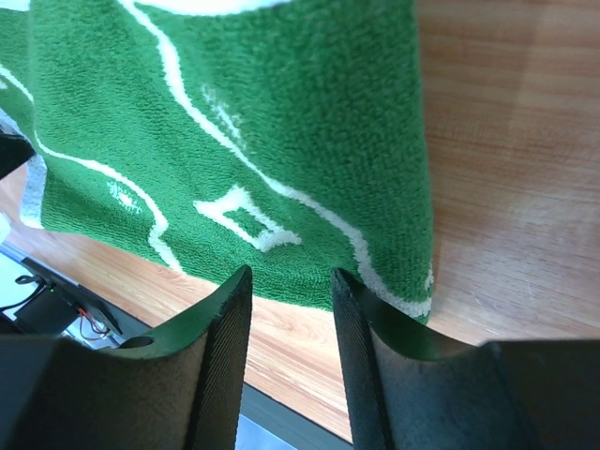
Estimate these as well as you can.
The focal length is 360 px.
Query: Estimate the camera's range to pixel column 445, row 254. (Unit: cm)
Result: 11.6 centimetres.
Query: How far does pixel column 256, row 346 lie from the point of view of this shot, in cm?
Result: 27.4 centimetres.
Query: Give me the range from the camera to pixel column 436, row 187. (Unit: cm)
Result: 10.2 centimetres.
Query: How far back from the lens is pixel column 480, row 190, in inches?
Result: 3.8 inches.
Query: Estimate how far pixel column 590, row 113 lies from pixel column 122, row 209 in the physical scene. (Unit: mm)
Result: 172 millimetres.
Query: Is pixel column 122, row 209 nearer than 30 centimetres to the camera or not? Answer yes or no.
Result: Yes.
